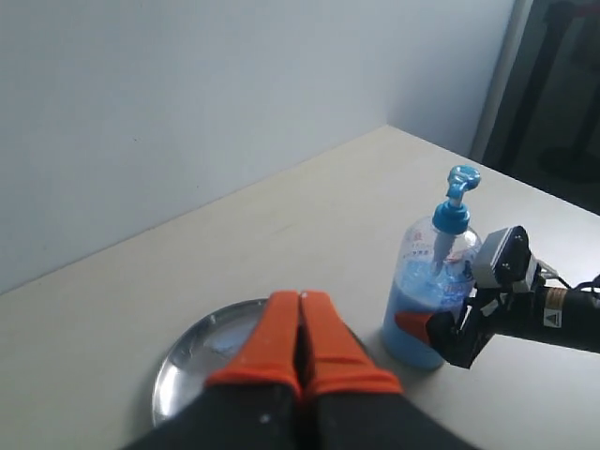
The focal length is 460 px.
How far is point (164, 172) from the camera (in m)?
0.73
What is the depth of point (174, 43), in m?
0.64
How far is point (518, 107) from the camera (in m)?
1.91
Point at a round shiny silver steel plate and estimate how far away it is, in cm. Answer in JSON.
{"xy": [204, 349], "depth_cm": 57.7}
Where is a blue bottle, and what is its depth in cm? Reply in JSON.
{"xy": [434, 280], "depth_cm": 49.6}
